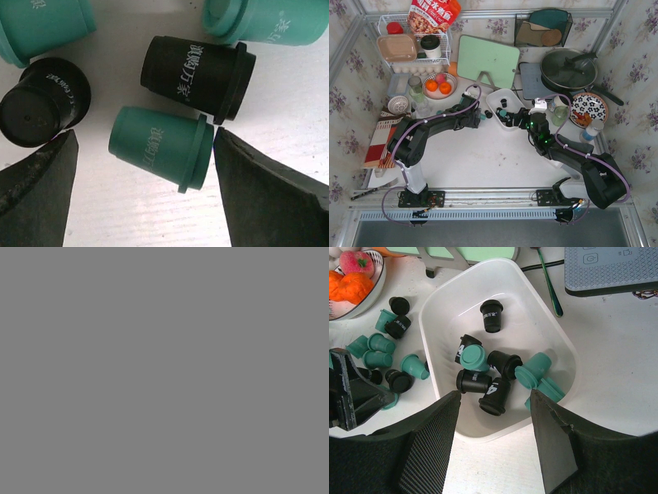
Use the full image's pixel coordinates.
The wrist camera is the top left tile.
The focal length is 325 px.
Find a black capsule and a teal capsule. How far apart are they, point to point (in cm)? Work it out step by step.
Black capsule: at (43, 102), depth ≈ 12.4 cm
Teal capsule: at (159, 148), depth ≈ 13.6 cm
Difference across the image ≈ 5.0 cm
Depth difference = 13.6 - 12.4 = 1.2 cm
Total distance = √(difference across the image² + depth difference²) = √(5.0² + 1.2²) = 5.1 cm
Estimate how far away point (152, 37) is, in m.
0.155
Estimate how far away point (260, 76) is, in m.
0.154
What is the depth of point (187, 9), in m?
0.151
